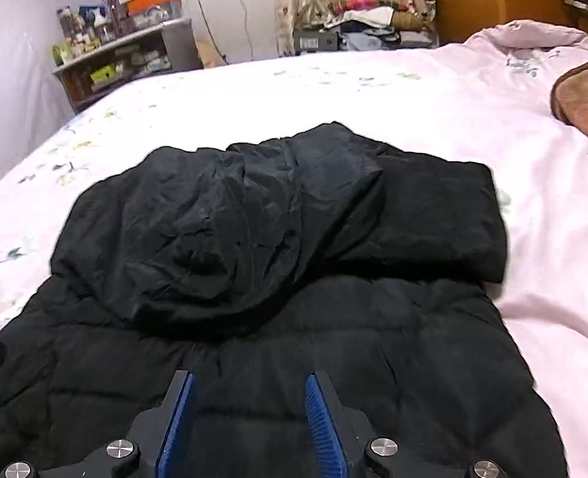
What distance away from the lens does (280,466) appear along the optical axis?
0.169m

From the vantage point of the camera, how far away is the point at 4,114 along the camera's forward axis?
115.5 cm

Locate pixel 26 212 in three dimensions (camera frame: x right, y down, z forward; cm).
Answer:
(-46.8, -6.7, 49.6)

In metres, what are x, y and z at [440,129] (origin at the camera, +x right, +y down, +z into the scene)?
(0.251, -0.192, 0.547)

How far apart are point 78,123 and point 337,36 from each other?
50.89 inches

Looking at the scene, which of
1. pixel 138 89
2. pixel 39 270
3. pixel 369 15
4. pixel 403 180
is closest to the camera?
pixel 403 180

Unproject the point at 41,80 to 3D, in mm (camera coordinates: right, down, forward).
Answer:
(-1270, -916, 1375)

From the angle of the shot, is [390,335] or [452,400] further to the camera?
[390,335]

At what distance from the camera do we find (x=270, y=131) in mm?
597

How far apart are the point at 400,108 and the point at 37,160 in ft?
2.633

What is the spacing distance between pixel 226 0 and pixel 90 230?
76.50 inches

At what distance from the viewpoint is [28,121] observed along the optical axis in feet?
4.301

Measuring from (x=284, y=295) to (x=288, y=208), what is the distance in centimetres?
7.3

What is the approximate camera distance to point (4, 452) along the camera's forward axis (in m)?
0.167

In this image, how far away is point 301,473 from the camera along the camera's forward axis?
166 mm

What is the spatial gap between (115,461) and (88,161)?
710 mm

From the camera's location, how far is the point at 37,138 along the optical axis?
1370 mm

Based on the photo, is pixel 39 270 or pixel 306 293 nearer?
pixel 306 293

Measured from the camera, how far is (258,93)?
31.24 inches

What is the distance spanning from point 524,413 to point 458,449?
49mm

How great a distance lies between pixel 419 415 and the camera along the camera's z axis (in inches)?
7.16

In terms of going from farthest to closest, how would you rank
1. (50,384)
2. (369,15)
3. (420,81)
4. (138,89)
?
(369,15)
(138,89)
(420,81)
(50,384)

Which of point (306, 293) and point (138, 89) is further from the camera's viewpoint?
point (138, 89)
